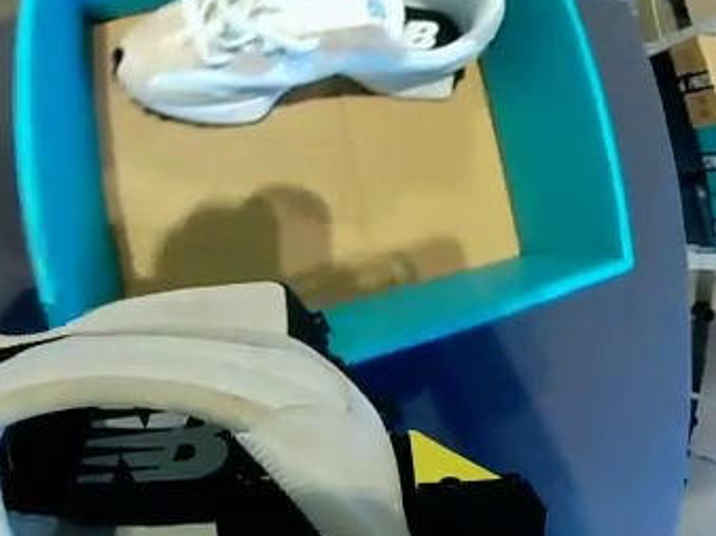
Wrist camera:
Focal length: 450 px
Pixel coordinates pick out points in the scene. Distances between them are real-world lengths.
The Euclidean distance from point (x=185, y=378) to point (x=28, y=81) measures 0.21 m.
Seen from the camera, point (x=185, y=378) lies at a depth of 0.08 m.
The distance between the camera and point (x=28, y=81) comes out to 0.17 m.
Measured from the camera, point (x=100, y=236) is 0.28 m away.
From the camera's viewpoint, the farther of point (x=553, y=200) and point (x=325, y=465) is point (x=553, y=200).
